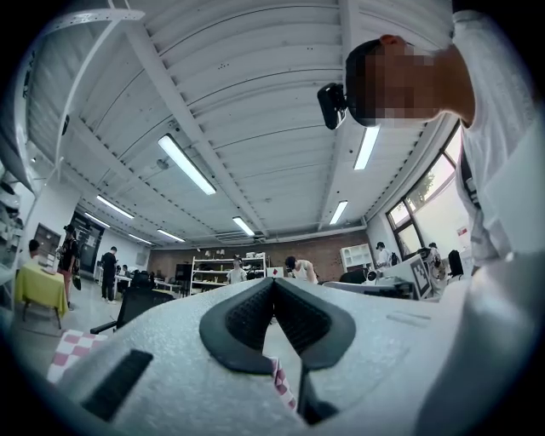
Tell me how far it is between the spot at pixel (218, 203) and the spot at pixel (265, 130). Answer in meters. Tell me briefly.
=> Around 2.15 meters.
As seen in the photo, which lies farther from the camera: the spot at pixel (306, 216) or the spot at pixel (388, 166)? Tell me briefly.
=> the spot at pixel (306, 216)
nearer the camera? the spot at pixel (220, 178) or the spot at pixel (235, 244)
Tell me briefly.
=> It looks like the spot at pixel (220, 178) is nearer.
Estimate how far the spot at pixel (235, 244) lies from the spot at pixel (344, 239) in the physical scene. Answer in meters. Tell me briefly.
=> Roughly 4.30 meters in a straight line.
How far does the spot at pixel (265, 130) lie from the point of view of this shot (meters)? Tell me briefly.
=> Around 1.62 meters.
The spot at pixel (218, 203) or the spot at pixel (344, 239): which one is farther away from the camera? Tell me briefly.
=> The spot at pixel (344, 239) is the more distant one.
Tell me how far it is between the spot at pixel (388, 166) and the spot at pixel (306, 216). Answer in meters. Tell me briefly.
=> About 2.62 meters.
